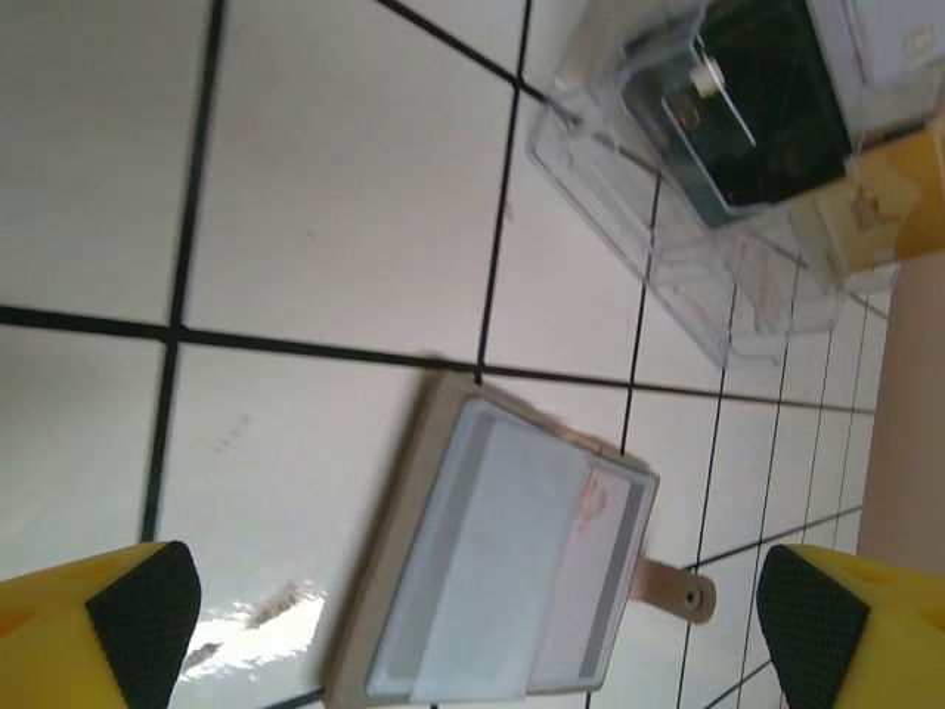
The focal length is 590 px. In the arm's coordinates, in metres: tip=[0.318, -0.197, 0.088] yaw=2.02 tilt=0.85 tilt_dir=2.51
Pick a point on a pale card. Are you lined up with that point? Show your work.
Pale card: pixel (510, 570)
Spot straight below the gripper: (256, 468)
Gap right in the image ≈ 0.085 m
Gap up in the image ≈ -0.052 m
Image right, in the arm's axes = (cos(yaw), sin(yaw)) = (cos(2.02), sin(2.02)) = (-0.434, 0.901)
Image up, in the arm's axes = (-sin(yaw), cos(yaw)) = (-0.901, -0.434)
Move = gap right * image right + gap up * image up = 0.085 * (-0.434, 0.901) + (-0.052) * (-0.901, -0.434) = (0.010, 0.099) m
Target = tip + move = (0.318, -0.197) + (0.010, 0.099) = (0.328, -0.098) m
Length of the move = sqrt(0.010^2 + 0.099^2) = 0.100 m
Lined up (within 0.02 m)? 0.100 >= 0.02, so no
